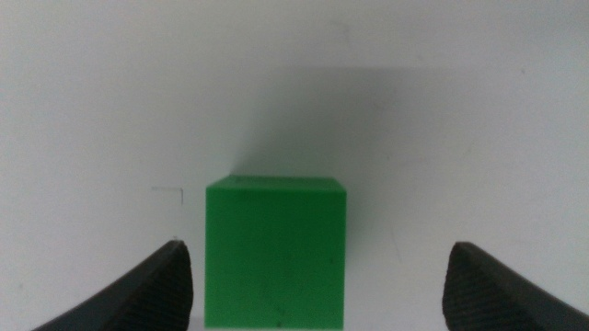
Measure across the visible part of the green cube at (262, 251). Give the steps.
True span ~ 4.9 cm
Opposite edges: (205, 251), (344, 253)
Apparent span = sqrt((344 - 205)**2 + (253 - 251)**2) = 139 px
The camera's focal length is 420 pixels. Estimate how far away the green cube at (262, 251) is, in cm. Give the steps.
Depth = focal length * true span / apparent span = 420 * 4.9 / 139 = 14.8 cm
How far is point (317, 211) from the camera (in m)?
0.15
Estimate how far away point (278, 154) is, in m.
0.19
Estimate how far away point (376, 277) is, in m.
0.20
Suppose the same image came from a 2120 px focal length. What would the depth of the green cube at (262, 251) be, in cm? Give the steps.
Depth = focal length * true span / apparent span = 2120 * 4.9 / 139 = 74.7 cm
